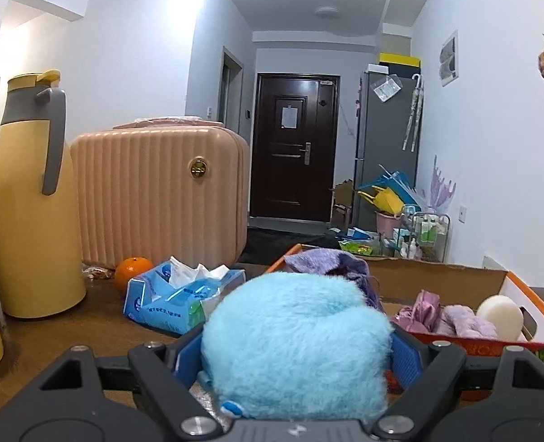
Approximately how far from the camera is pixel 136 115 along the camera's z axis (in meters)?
2.624

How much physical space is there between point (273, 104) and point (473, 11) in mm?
3373

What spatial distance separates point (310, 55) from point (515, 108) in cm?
372.3

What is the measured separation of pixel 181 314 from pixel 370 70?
2.923 m

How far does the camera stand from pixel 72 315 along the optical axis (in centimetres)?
36.9

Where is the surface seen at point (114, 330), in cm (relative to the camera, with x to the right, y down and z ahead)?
(-18.5, 12.3, 34.7)

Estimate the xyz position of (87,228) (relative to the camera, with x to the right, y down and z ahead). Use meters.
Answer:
(-0.304, 0.007, 0.497)

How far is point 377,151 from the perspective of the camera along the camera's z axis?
2.816 metres

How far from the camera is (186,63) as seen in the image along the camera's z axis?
2.492m

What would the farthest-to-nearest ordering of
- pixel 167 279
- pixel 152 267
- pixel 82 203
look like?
1. pixel 82 203
2. pixel 152 267
3. pixel 167 279

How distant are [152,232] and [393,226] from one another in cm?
218.8

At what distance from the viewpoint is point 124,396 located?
0.235 m

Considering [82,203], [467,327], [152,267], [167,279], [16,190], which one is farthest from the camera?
[82,203]

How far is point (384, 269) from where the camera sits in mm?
458

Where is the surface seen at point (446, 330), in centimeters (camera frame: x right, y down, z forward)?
(18.5, 11.6, 31.2)

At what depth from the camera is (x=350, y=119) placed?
440.3cm

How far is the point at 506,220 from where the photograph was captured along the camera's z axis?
3.800 feet

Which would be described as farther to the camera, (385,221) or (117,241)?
(385,221)

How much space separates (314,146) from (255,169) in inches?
35.55

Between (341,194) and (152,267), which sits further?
(341,194)

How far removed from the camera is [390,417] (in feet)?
0.191

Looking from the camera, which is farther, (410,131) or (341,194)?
(341,194)

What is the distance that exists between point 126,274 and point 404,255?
1.897 meters
